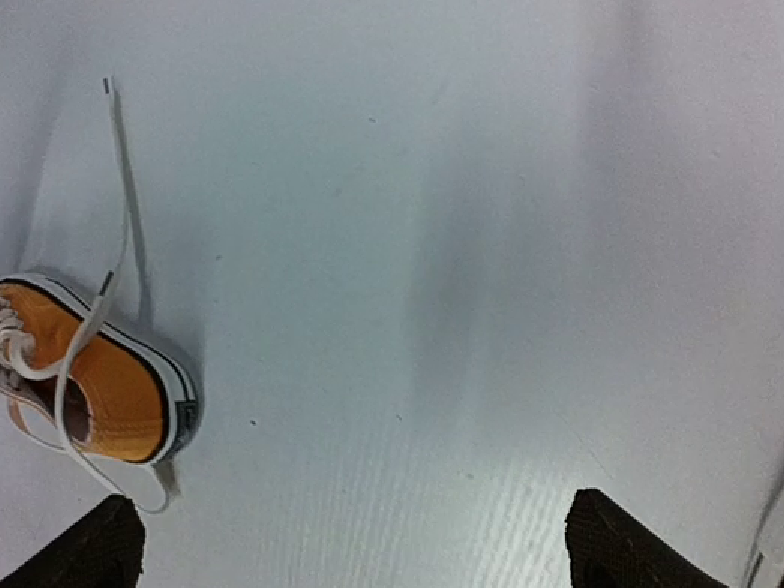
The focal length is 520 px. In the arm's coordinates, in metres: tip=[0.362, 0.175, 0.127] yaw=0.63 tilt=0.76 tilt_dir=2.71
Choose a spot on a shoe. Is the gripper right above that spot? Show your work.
Shoe: pixel (117, 399)
Going straight down, the gripper lands at: (487, 432)
Offset right in the picture ≈ -0.178 m
Offset up in the picture ≈ 0.009 m
Picture right, in the arm's axes = (cos(yaw), sin(yaw)) = (cos(0.63), sin(0.63)) = (0.808, 0.589)
Picture up, in the arm's axes = (-sin(yaw), cos(yaw)) = (-0.589, 0.808)
Move = offset right × picture right + offset up × picture up = -0.178 × (0.808, 0.589) + 0.009 × (-0.589, 0.808) = (-0.149, -0.098) m
Target = tip + move = (0.362, 0.175) + (-0.149, -0.098) = (0.213, 0.077) m
Length of the move = √((-0.149)² + (-0.098)²) = 0.178 m
Lined up (within 0.02 m)? 0.178 ≥ 0.02, so no
